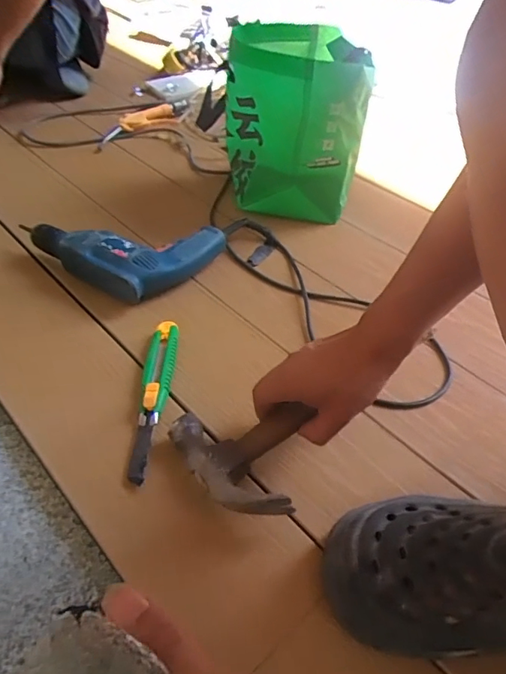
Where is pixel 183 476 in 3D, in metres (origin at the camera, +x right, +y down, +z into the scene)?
(-0.067, 0.135, 0.484)

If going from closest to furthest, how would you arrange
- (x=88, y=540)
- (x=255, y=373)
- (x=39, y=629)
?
(x=39, y=629) < (x=88, y=540) < (x=255, y=373)

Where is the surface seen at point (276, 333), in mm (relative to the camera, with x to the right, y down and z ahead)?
(31, -4, 665)

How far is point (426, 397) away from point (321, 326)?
0.538 ft

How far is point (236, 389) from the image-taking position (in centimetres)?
59.5

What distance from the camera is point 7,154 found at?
937 mm

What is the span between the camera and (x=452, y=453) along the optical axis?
535 millimetres

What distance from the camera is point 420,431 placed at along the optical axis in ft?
1.812

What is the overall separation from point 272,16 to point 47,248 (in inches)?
72.61

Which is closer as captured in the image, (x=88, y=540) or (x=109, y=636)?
(x=109, y=636)

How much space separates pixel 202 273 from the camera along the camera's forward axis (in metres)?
0.732

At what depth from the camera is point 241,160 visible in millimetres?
838

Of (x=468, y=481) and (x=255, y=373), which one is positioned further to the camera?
(x=255, y=373)

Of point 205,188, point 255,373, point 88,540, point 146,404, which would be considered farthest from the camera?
point 205,188

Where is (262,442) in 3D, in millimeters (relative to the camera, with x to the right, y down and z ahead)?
(9, 101, 484)

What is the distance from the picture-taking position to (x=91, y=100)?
116.1cm

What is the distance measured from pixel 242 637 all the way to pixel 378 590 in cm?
12.0

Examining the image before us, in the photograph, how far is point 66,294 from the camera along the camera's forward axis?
69.8 cm

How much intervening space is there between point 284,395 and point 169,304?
11.06 inches

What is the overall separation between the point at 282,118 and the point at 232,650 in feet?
2.199

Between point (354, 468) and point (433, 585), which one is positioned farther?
point (354, 468)

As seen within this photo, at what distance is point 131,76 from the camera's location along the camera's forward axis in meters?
1.256

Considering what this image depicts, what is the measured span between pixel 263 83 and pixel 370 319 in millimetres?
445
